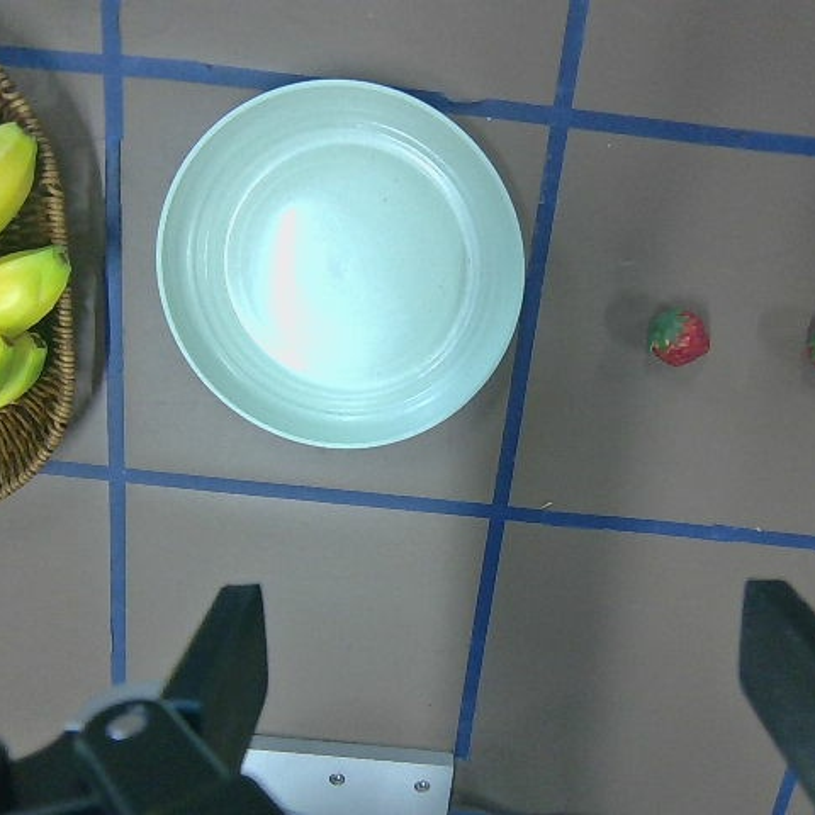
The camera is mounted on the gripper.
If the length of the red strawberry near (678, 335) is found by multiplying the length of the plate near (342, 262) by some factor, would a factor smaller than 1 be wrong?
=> No
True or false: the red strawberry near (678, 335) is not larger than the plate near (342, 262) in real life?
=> True
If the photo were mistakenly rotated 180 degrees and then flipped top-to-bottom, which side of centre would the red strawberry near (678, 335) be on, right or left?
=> Left
